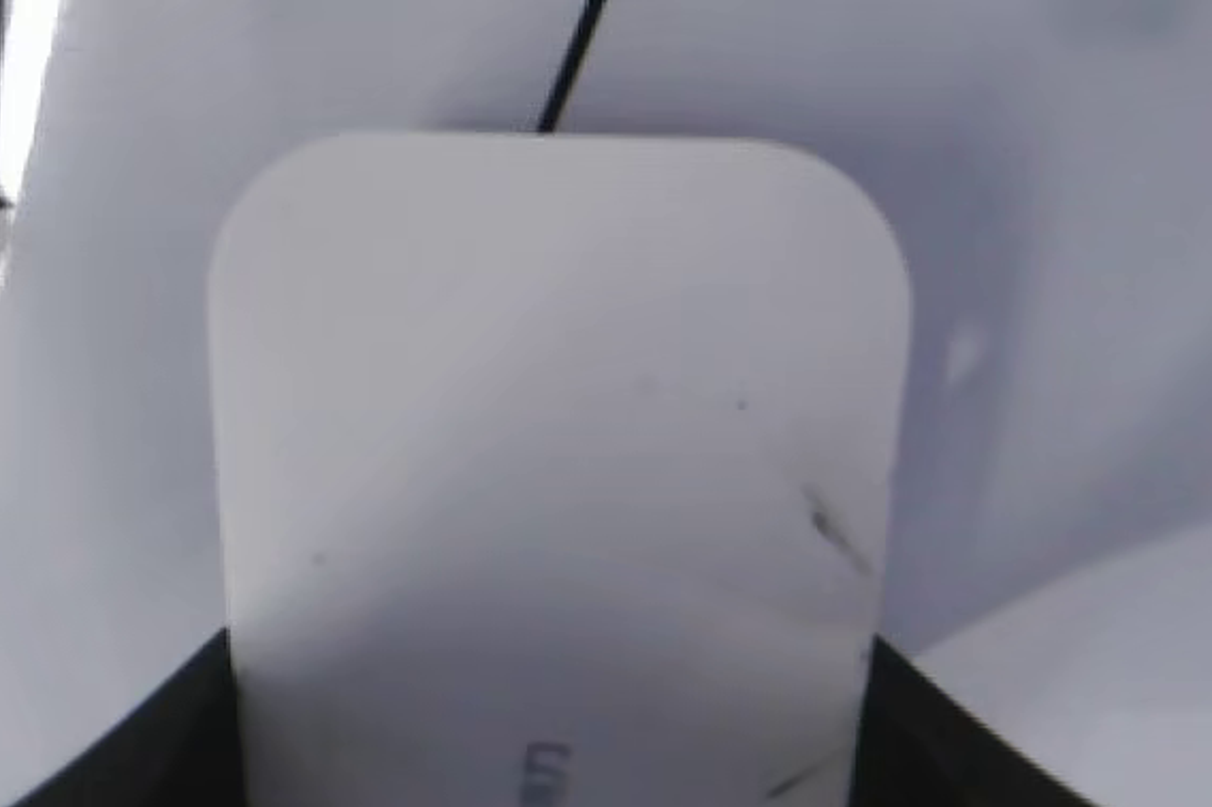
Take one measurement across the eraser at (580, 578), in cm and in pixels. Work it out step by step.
Actual span ~ 6.1 cm
Edge pixels: (225, 578), (882, 578)
Apparent span = 882 - 225 = 657 px
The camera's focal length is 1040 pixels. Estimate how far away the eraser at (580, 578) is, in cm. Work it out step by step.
Distance = focal length * actual span / apparent span = 1040 * 6.1 / 657 = 9.7 cm
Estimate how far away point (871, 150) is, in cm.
10.3
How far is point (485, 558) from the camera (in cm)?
9.6
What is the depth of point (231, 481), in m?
0.095
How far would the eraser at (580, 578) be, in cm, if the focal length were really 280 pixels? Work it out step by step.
Distance = focal length * actual span / apparent span = 280 * 6.1 / 657 = 2.6 cm
